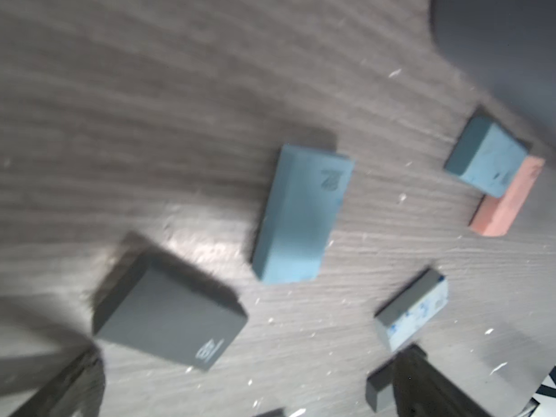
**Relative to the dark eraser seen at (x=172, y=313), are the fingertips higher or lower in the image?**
The fingertips are lower in the image.

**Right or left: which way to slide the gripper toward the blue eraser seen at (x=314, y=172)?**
Easy: right.

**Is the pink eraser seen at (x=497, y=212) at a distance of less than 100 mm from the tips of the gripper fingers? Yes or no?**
No.

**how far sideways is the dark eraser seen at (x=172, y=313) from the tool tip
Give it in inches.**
Around 0.8 in left.

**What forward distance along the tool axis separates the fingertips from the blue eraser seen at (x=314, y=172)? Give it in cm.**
Looks like 2.4 cm.

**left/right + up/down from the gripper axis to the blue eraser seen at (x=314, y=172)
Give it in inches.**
Shift 0.9 in right and 2.1 in up.

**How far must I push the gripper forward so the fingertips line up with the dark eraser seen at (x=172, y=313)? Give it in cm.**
0.6 cm from the fingertips.

